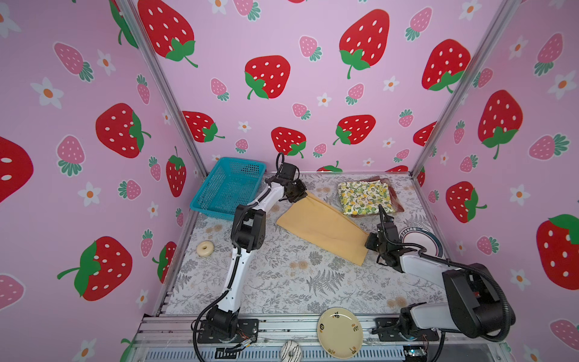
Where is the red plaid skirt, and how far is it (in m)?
(397, 206), 1.074 m
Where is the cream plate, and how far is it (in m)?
(340, 331), 0.750 m
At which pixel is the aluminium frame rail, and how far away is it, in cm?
(157, 338), 75.0 cm
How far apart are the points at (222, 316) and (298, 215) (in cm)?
51.0
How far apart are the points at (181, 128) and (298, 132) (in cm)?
54.5
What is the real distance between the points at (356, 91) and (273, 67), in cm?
35.7
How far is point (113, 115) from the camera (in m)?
0.668
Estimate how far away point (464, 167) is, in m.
0.906
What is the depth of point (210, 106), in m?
0.957
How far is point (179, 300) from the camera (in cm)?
82.2
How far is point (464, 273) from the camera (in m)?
0.491
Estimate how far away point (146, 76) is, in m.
0.799
